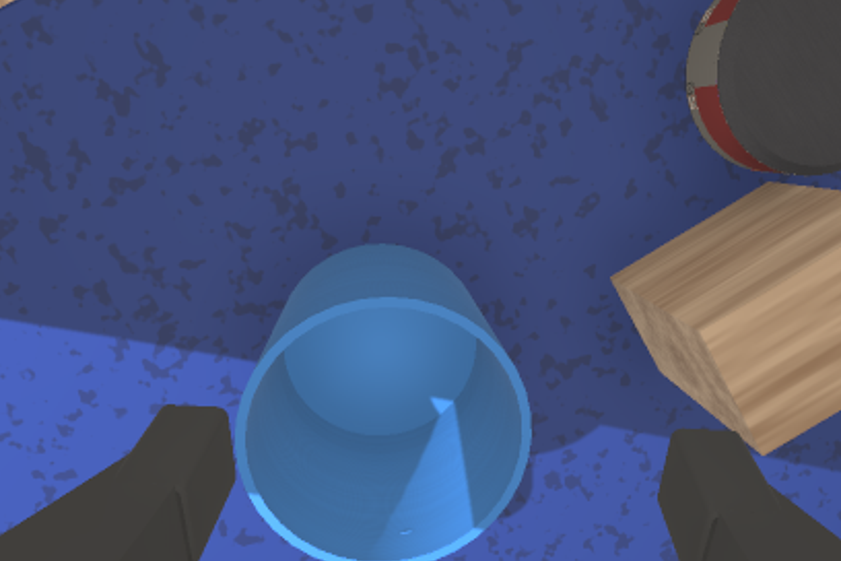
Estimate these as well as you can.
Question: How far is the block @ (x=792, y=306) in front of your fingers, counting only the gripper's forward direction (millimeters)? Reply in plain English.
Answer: Roughly 117 mm.

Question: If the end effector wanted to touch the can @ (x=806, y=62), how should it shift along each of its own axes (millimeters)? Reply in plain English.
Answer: Move 130 mm right, 35 mm up and 185 mm forward.

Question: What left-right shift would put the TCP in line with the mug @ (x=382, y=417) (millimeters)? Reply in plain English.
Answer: Just about 33 mm left.

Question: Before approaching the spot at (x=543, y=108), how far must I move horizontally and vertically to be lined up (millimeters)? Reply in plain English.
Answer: Slide 34 mm right and 14 mm up.

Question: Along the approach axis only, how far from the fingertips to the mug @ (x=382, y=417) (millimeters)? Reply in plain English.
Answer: Roughly 159 mm ahead of the tips.

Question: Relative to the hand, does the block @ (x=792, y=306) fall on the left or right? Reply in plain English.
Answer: That's right.

